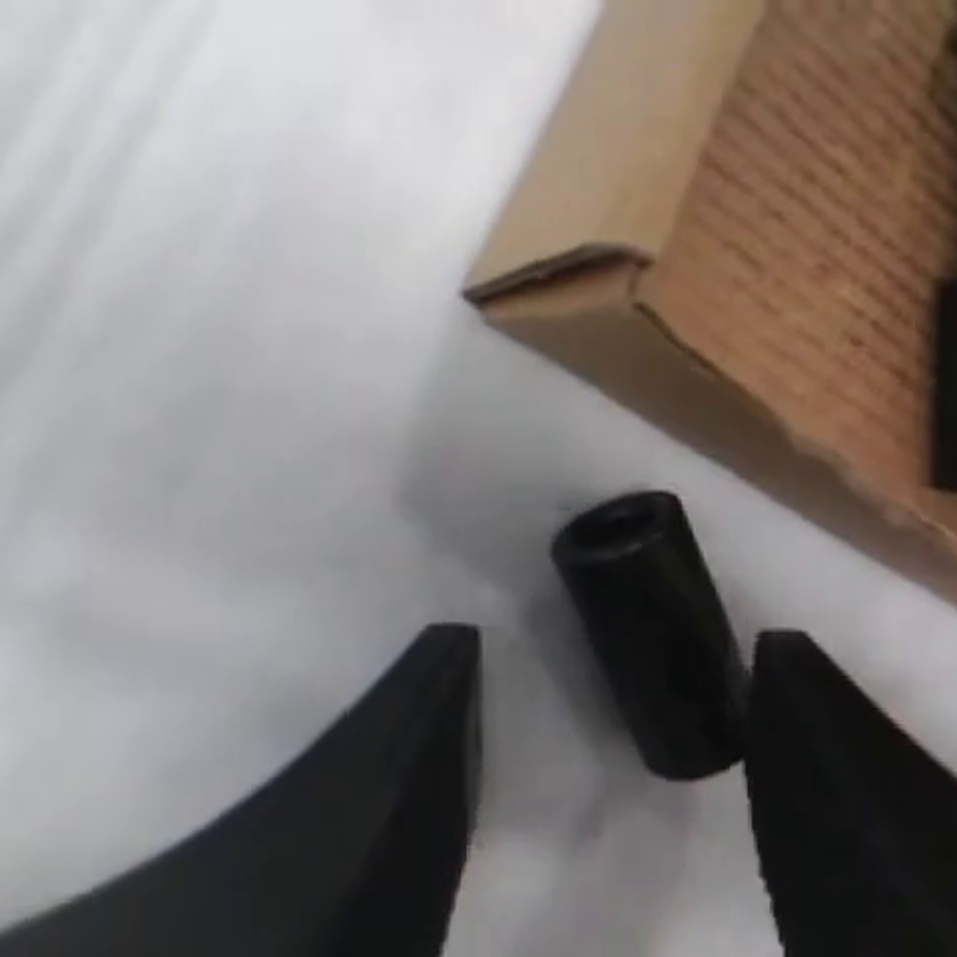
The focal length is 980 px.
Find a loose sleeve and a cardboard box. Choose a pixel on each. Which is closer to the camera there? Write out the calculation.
Loose sleeve: at (652, 629), depth ≈ 11.7 cm
Cardboard box: at (623, 280), depth ≈ 9.1 cm
Depths: 9.1 < 11.7
Closer: cardboard box
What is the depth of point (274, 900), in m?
0.064
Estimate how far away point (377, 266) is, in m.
0.120
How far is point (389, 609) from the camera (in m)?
0.121
